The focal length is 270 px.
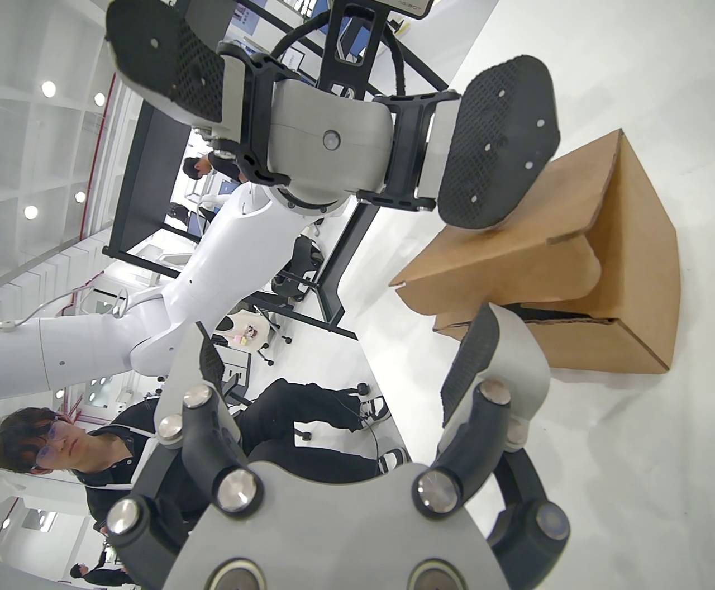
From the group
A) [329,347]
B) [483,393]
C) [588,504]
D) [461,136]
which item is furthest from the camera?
[329,347]

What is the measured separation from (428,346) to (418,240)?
0.135 metres

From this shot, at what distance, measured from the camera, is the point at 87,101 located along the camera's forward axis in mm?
3106

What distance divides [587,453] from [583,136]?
22.2 cm

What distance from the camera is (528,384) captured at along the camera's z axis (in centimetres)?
7.4

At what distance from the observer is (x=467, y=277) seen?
0.107 meters

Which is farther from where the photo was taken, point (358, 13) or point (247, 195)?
point (247, 195)

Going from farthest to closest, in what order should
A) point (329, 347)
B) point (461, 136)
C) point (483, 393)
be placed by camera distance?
point (329, 347) > point (461, 136) > point (483, 393)

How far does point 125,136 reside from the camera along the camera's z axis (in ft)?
12.083

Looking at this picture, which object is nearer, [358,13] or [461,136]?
[461,136]

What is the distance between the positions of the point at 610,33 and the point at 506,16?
19.0 centimetres

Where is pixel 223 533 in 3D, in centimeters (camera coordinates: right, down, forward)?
(-2.4, 4.7, 5.0)

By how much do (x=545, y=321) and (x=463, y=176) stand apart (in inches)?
2.62

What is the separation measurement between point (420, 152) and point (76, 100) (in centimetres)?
502.3

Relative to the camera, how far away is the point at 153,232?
2.671 feet

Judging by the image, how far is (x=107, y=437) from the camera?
75.5 centimetres

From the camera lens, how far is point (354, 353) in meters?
1.291

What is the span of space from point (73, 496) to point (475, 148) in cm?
410.1

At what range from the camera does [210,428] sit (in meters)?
0.070

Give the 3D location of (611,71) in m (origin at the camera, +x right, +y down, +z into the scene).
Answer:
(0.207, -0.176, 0.183)

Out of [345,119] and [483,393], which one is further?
[345,119]

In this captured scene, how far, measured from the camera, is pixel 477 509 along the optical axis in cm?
17.2

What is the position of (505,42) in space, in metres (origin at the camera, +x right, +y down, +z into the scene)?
(0.193, -0.311, 0.303)
